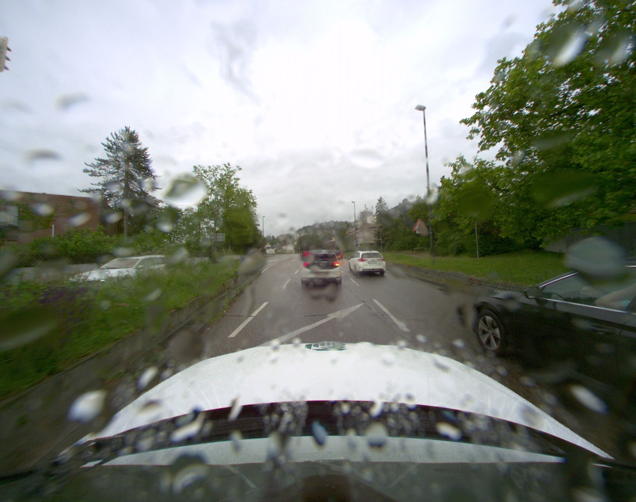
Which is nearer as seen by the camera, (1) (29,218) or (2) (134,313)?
(2) (134,313)

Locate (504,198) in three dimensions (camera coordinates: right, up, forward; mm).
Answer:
(8549, 2361, 11311)

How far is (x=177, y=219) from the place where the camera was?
47105 millimetres

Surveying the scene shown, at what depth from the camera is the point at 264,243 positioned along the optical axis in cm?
6451

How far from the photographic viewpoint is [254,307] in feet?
22.5

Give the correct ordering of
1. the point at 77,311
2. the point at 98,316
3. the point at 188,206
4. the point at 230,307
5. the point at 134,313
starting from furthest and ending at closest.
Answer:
the point at 188,206
the point at 230,307
the point at 134,313
the point at 98,316
the point at 77,311

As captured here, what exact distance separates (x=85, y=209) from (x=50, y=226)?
379 centimetres

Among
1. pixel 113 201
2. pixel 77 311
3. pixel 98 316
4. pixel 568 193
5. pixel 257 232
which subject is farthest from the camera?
pixel 257 232

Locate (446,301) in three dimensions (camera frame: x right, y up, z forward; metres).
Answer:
(3.66, -1.42, 7.09)

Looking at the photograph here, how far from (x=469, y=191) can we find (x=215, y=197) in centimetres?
3620

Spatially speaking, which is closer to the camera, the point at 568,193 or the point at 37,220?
the point at 568,193

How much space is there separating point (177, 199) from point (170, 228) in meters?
7.67

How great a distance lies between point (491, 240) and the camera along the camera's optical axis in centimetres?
2527

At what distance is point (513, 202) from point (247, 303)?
41.6 feet

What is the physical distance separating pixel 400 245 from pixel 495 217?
28.7 m

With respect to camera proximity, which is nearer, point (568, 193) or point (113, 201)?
point (568, 193)

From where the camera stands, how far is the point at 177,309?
4.83 m

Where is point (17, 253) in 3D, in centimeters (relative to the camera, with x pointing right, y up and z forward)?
(-289, -2, 245)

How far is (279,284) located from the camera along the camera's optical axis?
1134 cm

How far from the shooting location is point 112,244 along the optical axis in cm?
2109

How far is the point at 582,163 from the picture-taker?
6.59 meters

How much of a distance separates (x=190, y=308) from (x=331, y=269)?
5953 millimetres

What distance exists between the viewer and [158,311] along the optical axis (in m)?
4.18
